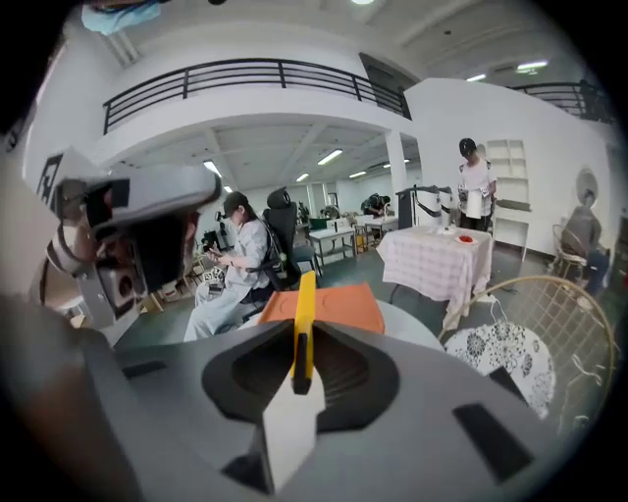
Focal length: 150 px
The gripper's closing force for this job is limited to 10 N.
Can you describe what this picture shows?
A fisheye view from a gripper shows a bright, open workspace with a railed balcony, several people, work tables and a table covered with a checked cloth.

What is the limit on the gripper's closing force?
10 N

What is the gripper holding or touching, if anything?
A yellow-handled tool with a pale, flat end

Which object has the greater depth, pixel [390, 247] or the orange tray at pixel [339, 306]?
pixel [390, 247]

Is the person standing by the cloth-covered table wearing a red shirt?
No, it's white.

